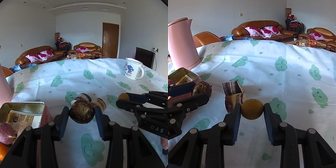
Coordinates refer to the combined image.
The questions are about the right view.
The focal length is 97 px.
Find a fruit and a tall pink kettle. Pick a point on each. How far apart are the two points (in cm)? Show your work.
Fruit: at (252, 109), depth ≈ 10.7 cm
Tall pink kettle: at (179, 43), depth ≈ 28.6 cm
Offset in the image plane ≈ 34.3 cm
Depth offset = 28.6 - 10.7 = 17.9 cm
Distance = √(offset in the image plane² + depth offset²) = √(34.3² + 17.9²) = 38.7 cm
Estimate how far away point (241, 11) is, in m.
2.344
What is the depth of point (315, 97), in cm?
18.8
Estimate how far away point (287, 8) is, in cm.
330.7
